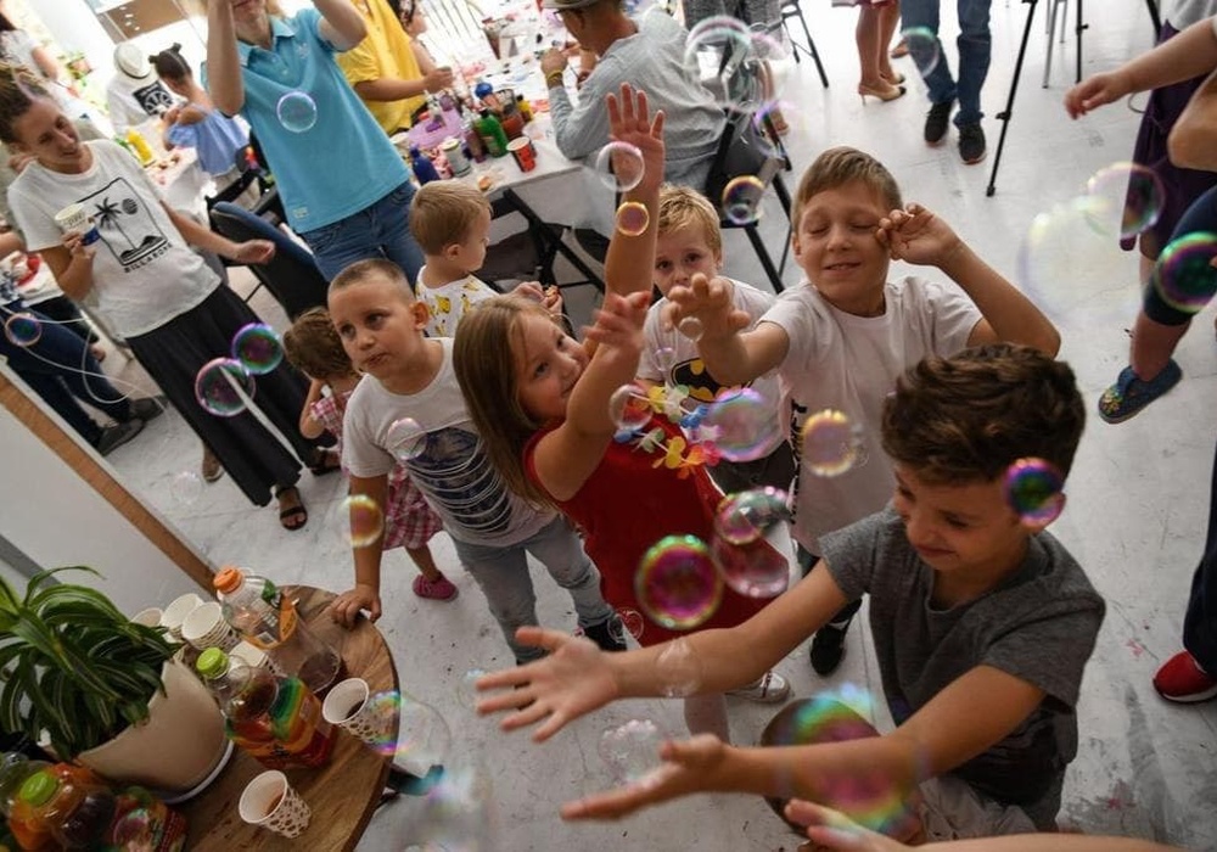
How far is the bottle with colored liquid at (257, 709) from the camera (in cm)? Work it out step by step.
Opposite edges: (216, 647), (278, 770)
Actual size ≈ 23.5 cm
Apparent size = √((278 − 216)² + (770 − 647)²) = 138 px
Focal length ≈ 700 px
Distance from the camera = focal length × actual size / apparent size = 700 × 23.5 / 138 = 119.2 cm
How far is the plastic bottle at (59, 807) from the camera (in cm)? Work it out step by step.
Opposite edges: (4, 804), (115, 804)
Actual size ≈ 17.2 cm
Apparent size = 115 − 4 = 111 px
Distance from the camera = focal length × actual size / apparent size = 700 × 17.2 / 111 = 108.5 cm
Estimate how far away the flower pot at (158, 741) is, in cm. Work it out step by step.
Opposite edges: (187, 666), (89, 769)
Actual size ≈ 24.3 cm
Apparent size = √((187 − 89)² + (769 − 666)²) = 142 px
Distance from the camera = focal length × actual size / apparent size = 700 × 24.3 / 142 = 119.8 cm
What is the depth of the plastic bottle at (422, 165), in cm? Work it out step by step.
Opposite edges: (412, 145), (430, 182)
Actual size ≈ 18.6 cm
Apparent size = √((430 − 412)² + (182 − 145)²) = 41 px
Distance from the camera = focal length × actual size / apparent size = 700 × 18.6 / 41 = 317.6 cm
